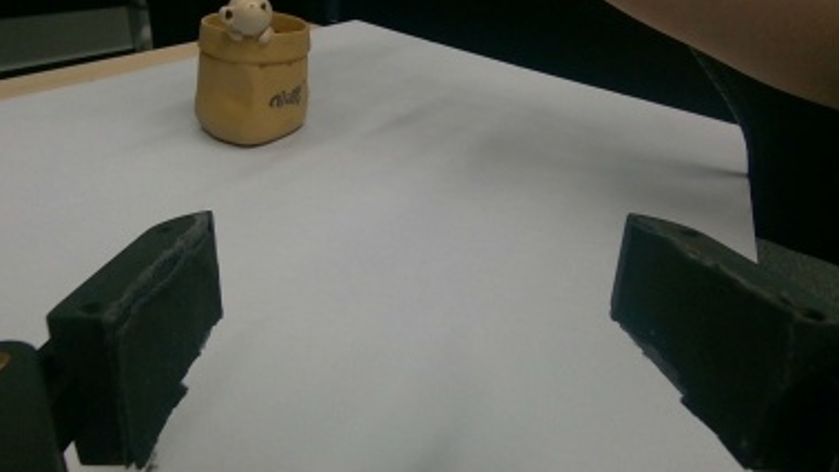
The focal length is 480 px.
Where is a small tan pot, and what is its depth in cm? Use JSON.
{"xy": [251, 94], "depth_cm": 32.4}
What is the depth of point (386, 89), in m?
0.474
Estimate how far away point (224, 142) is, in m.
0.343
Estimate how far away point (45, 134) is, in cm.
32.2
